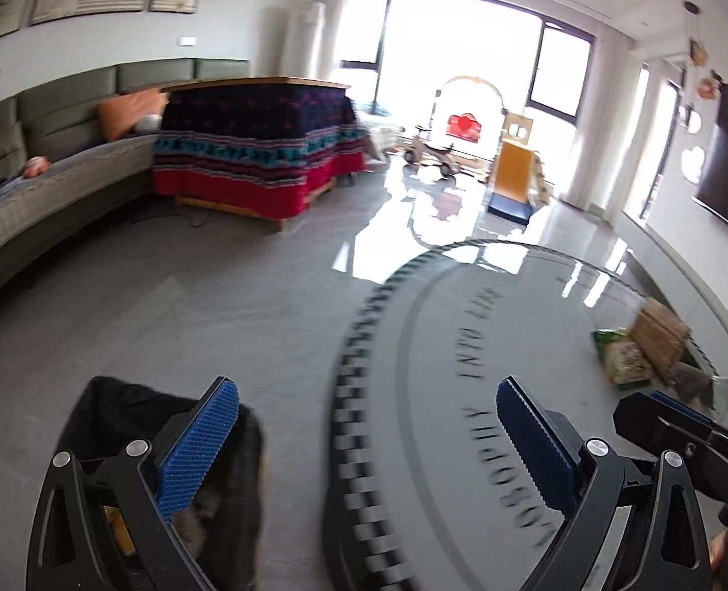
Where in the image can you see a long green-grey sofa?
(35, 189)

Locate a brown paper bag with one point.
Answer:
(661, 332)

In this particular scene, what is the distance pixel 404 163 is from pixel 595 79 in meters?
2.429

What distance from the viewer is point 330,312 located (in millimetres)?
969

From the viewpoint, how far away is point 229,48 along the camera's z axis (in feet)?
6.858

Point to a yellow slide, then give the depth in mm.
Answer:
(513, 179), 2290 mm

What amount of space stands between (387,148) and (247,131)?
134.8 centimetres

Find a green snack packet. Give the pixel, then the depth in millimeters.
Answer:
(623, 355), 283 millimeters

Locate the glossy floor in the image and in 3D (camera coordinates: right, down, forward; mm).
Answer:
(188, 301), at (-566, 18, 910)

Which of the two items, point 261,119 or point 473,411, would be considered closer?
point 473,411

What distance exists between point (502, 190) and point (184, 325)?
2414 mm

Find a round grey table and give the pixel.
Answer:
(469,383)

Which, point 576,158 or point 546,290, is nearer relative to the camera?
point 546,290

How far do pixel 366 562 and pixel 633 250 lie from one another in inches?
96.17

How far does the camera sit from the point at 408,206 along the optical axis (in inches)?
72.33

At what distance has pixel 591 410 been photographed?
260mm

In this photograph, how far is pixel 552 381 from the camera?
291 mm

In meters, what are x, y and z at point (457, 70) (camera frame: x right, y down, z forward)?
(1.030, -2.518, 2.761)

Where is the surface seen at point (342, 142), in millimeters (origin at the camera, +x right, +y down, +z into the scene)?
(-124, -849, 1611)

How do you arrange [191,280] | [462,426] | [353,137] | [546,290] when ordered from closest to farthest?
[462,426]
[546,290]
[191,280]
[353,137]

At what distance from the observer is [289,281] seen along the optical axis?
1.066 meters

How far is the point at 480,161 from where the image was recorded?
275.2 cm

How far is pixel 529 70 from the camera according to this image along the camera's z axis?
2.468 meters
